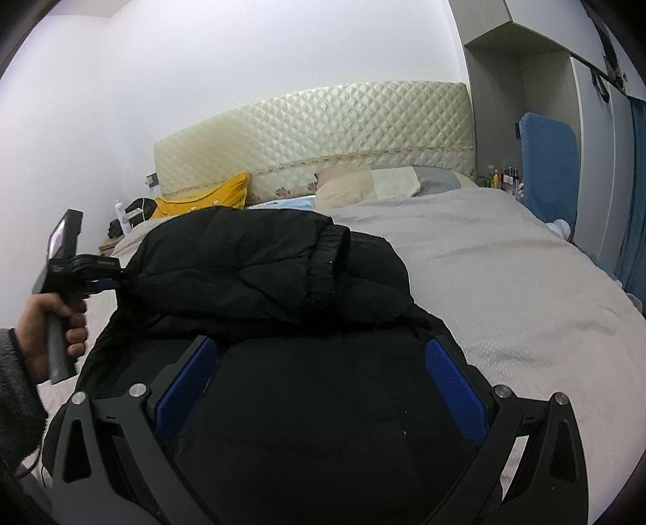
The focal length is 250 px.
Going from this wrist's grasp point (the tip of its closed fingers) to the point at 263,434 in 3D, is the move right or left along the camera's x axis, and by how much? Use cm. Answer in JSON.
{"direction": "left", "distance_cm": 5.0}

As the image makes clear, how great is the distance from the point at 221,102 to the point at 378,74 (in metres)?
0.830

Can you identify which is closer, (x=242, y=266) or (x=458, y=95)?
(x=242, y=266)

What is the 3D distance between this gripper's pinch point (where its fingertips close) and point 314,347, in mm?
148

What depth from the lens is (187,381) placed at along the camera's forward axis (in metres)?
0.080

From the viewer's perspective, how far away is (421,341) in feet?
0.835

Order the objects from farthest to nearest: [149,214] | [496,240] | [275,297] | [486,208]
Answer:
[149,214] → [486,208] → [496,240] → [275,297]

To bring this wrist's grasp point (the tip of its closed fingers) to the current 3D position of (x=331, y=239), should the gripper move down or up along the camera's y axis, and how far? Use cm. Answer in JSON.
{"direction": "up", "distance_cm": 6.7}

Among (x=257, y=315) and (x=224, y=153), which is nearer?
(x=257, y=315)

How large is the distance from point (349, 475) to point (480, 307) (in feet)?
1.010

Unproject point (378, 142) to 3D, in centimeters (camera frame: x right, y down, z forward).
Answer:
(26.6, -57.0, 101.8)

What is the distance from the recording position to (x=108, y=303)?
1.769ft

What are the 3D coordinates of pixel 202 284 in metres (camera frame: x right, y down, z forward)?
(-0.149, 0.021, 0.290)

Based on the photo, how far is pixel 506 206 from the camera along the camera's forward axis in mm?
599

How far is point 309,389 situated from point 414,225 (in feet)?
1.609

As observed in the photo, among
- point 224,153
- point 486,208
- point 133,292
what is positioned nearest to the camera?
point 133,292

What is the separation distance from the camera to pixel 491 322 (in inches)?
11.59

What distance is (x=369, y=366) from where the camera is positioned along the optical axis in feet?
0.782

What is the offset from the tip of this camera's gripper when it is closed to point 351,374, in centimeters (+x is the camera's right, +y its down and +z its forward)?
(3.0, 7.1, 10.3)

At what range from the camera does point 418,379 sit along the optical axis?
0.713 feet

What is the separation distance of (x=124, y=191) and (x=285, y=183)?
1.317 m

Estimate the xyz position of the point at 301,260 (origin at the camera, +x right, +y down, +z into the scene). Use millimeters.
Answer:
(-20, -7, 265)

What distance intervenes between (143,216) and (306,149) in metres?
1.095

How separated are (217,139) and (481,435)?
140.1cm

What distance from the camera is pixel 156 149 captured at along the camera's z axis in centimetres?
114.0

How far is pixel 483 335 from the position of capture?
0.925 feet

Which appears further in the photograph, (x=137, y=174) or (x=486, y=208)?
(x=137, y=174)
